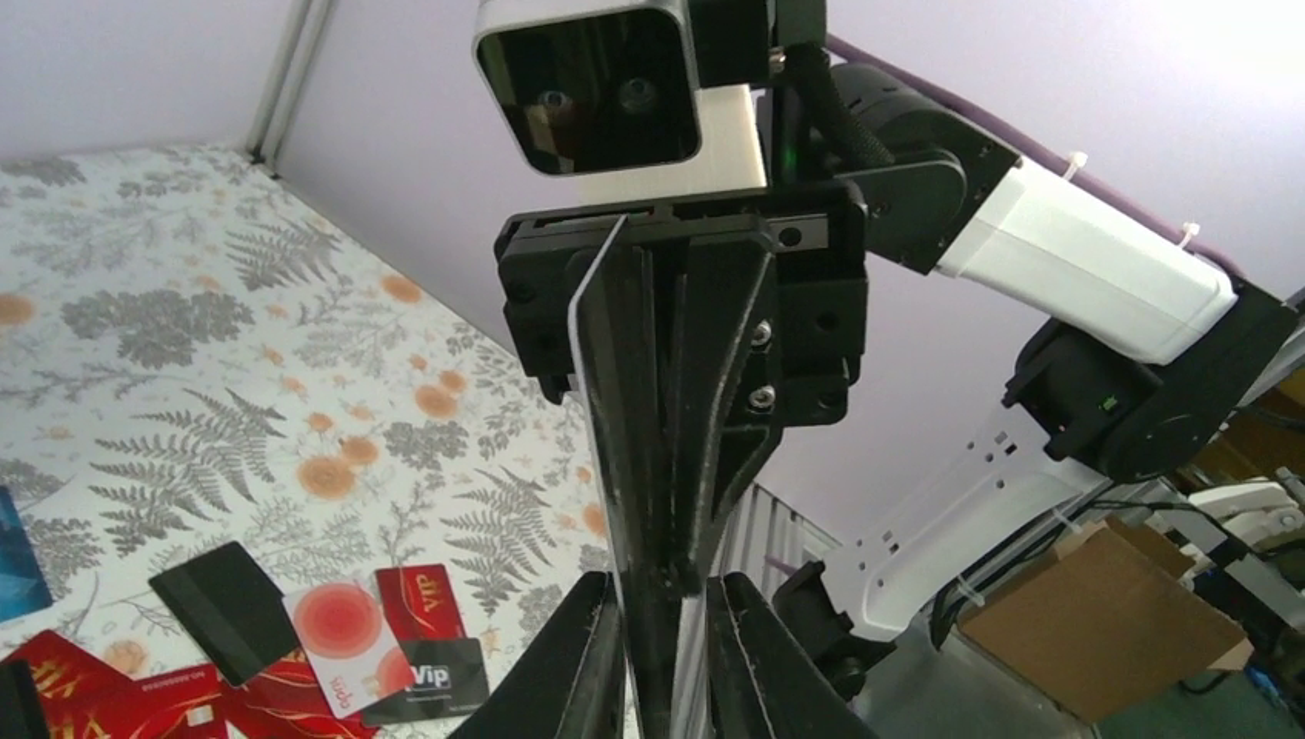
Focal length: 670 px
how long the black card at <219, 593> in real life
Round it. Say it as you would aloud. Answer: eight centimetres
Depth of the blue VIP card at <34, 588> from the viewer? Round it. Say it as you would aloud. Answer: thirty-five centimetres
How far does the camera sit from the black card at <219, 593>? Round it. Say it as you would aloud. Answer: forty centimetres
